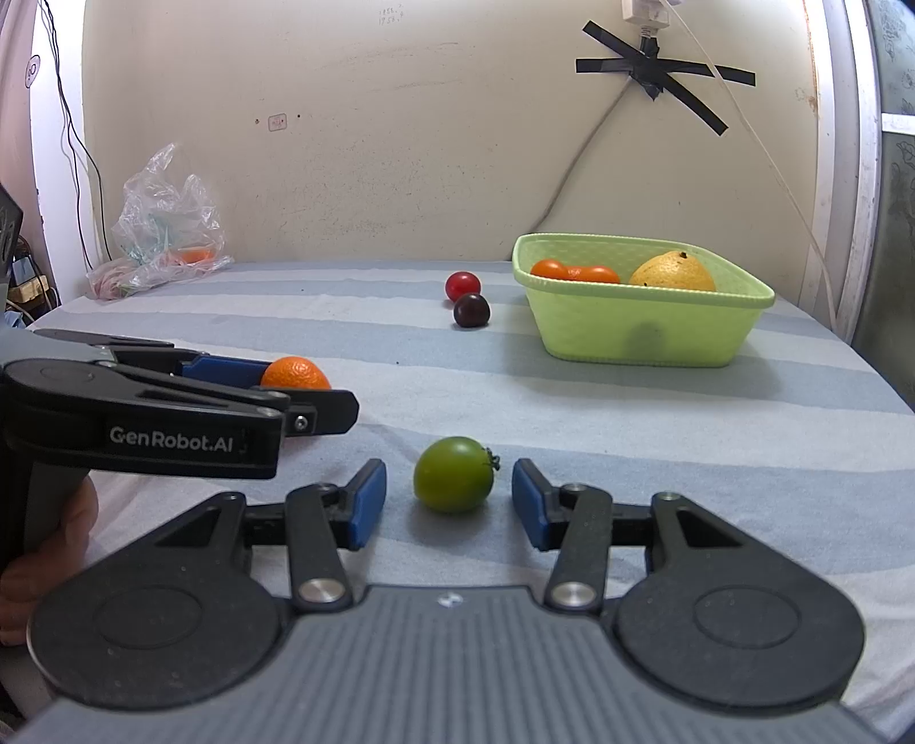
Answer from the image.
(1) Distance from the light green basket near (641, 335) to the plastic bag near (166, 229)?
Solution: Around 686 mm.
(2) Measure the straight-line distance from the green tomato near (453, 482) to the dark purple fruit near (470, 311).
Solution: Around 176 mm.
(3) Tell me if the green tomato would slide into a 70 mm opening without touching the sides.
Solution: Yes
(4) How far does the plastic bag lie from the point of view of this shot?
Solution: I'd estimate 554 mm.
